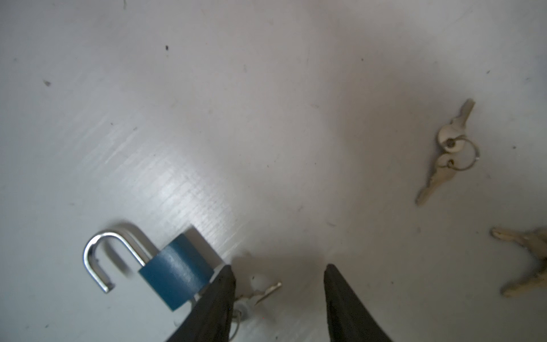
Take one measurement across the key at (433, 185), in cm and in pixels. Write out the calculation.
True size ≈ 3.0 cm
Edge pixels: (420, 205), (453, 156)
Size in the image = √((453 - 420)² + (205 - 156)²) = 59 px
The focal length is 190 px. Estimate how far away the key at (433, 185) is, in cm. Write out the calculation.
Distance from the camera = focal length · true size / size in the image = 190 · 3.0 / 59 = 9.7 cm
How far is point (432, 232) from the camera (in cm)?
10.5
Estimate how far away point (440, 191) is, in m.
0.10
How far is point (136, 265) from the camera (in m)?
0.10
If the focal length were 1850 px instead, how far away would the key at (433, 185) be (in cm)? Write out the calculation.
Distance from the camera = focal length · true size / size in the image = 1850 · 3.0 / 59 = 94.1 cm
